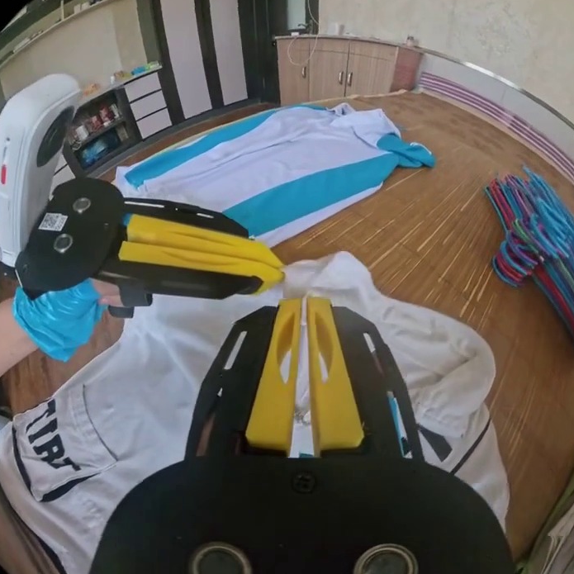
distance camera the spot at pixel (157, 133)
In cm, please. 228.3 centimetres
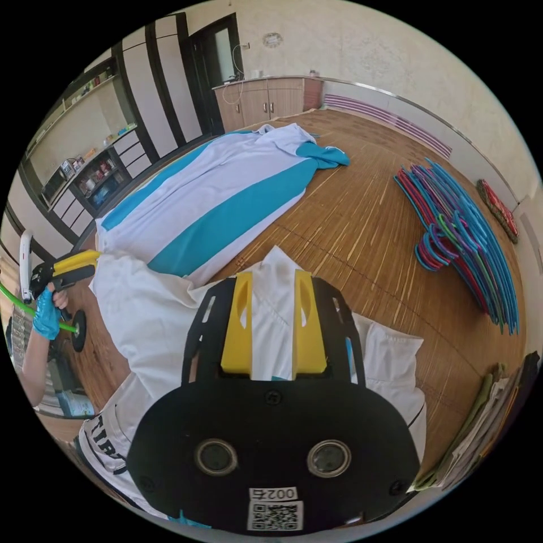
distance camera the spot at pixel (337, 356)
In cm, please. 6.2 centimetres
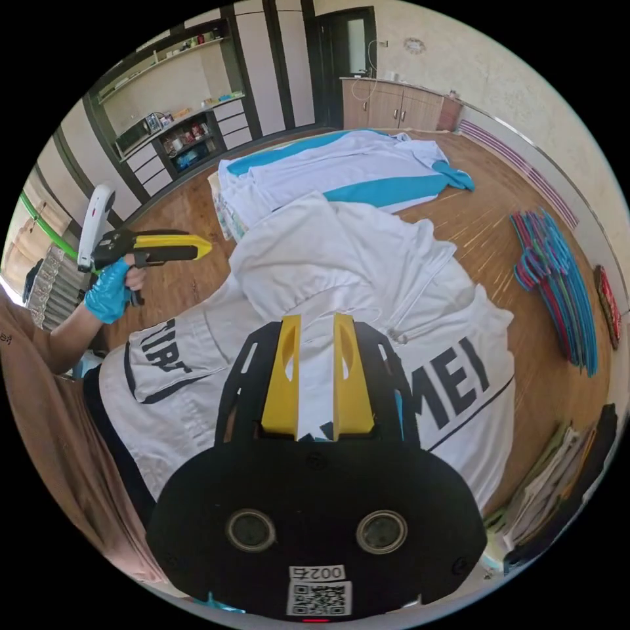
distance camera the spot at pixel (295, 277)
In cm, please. 30.7 centimetres
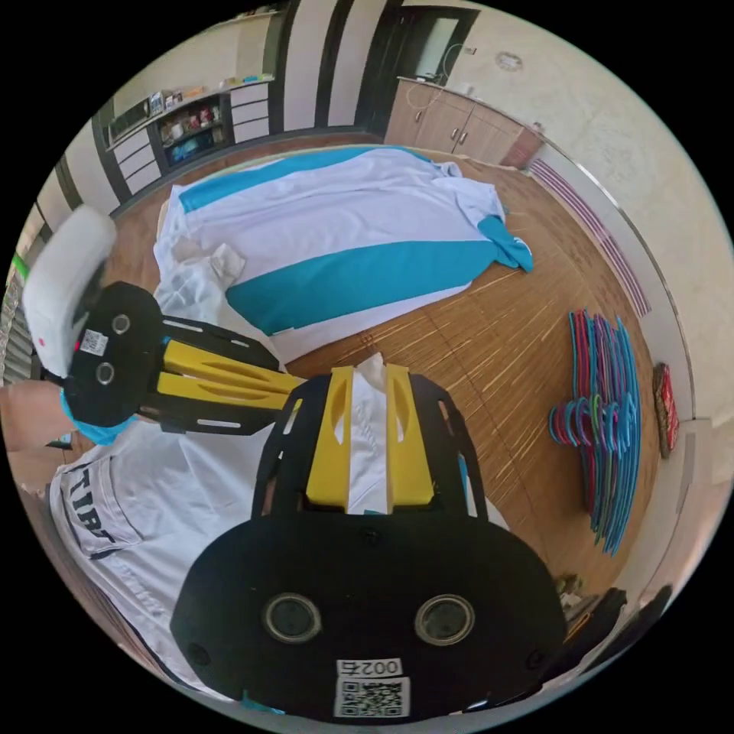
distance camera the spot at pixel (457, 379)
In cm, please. 30.1 centimetres
